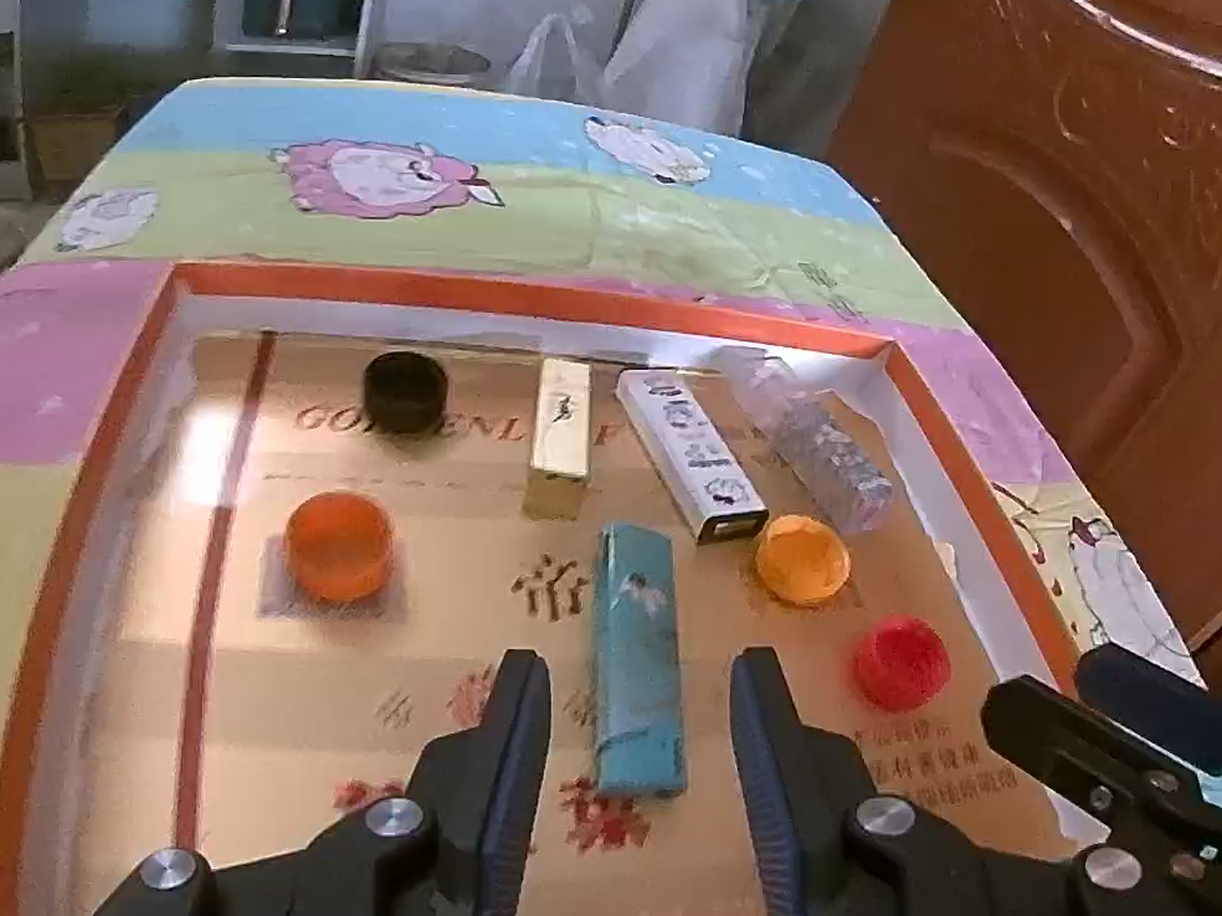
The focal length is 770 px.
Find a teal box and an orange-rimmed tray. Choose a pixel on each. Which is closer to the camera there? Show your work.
Teal box: pixel (640, 663), depth ≈ 19.4 cm
Orange-rimmed tray: pixel (88, 475), depth ≈ 16.5 cm
Compare the depths: 16.5 < 19.4
Closer: orange-rimmed tray
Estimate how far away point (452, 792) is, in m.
0.084
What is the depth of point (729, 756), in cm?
19.6
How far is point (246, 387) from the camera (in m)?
0.239
